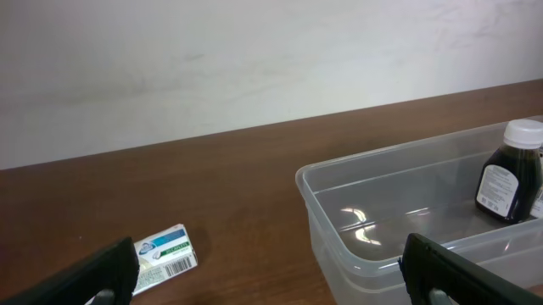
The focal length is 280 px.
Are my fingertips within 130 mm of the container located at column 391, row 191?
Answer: No
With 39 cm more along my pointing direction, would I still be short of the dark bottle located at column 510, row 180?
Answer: No
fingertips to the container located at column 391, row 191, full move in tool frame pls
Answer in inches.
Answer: Right by 5.4 in, then down by 4.2 in, then forward by 7.7 in
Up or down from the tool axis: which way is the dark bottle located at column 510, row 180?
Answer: Down
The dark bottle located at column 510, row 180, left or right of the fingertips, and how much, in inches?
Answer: Right by 9.8 in
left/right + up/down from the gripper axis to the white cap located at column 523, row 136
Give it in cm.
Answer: Right by 24.8 cm, then down by 3.2 cm
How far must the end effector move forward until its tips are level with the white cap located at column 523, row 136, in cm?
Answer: 17.9 cm
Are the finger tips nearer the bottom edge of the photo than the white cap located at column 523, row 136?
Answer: Yes
